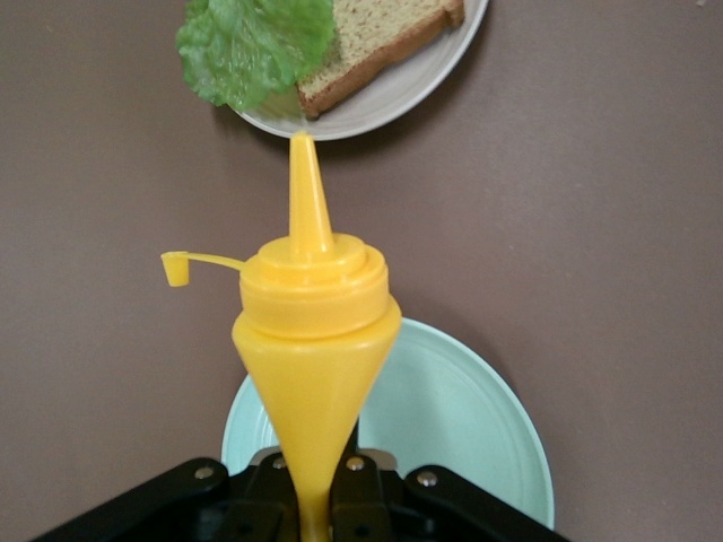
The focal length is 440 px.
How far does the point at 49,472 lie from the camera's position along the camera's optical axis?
0.359m

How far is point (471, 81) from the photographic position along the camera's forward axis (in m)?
0.271

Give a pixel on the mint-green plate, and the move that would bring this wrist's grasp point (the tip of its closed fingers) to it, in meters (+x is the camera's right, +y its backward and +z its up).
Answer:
(452,418), offset (0.063, -0.093, -0.026)

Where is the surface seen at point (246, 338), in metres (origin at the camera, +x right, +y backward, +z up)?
(-0.028, -0.104, -0.016)

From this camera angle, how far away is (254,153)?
1.034ft

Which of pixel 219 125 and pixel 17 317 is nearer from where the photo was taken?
pixel 219 125

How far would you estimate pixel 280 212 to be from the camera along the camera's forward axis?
0.307 m

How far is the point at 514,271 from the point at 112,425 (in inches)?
12.73

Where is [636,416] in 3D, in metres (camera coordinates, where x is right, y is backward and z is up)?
(0.149, -0.237, -0.078)

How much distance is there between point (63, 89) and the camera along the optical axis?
1.222ft

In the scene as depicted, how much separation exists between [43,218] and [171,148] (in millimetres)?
141

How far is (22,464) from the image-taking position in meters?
0.368

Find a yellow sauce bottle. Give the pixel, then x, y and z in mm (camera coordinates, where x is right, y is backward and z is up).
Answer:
(313, 338), at (-12, -102, -15)

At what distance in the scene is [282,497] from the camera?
4.02 inches

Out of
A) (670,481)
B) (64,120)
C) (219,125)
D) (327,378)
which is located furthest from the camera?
(64,120)

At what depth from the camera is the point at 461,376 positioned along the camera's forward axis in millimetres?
251

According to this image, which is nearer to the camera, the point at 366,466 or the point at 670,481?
the point at 366,466

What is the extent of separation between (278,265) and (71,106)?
1.236ft

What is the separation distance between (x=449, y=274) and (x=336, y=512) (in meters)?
0.194
